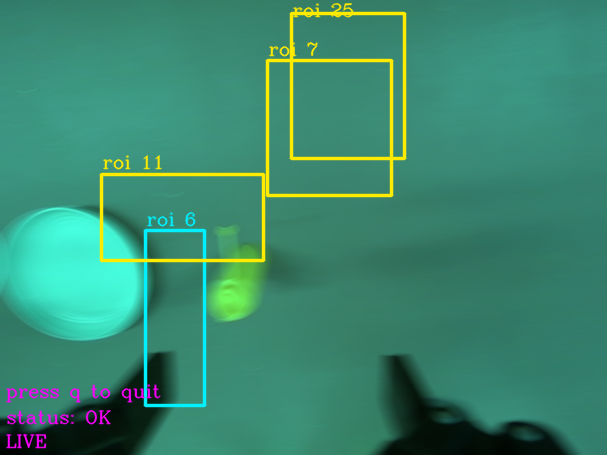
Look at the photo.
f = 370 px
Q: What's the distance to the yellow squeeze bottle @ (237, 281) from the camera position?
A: 15.4in
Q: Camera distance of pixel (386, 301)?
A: 21.7in
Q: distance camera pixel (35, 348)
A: 22.3in
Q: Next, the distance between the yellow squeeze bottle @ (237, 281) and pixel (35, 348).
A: 16.2in
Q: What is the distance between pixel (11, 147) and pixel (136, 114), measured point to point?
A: 7.0in
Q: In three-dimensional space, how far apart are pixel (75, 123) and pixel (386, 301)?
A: 19.7in
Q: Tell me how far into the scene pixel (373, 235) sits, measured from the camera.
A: 20.6in
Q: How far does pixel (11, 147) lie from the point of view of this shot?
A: 19.3in
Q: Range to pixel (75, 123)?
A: 19.1in
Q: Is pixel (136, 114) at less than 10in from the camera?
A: nope
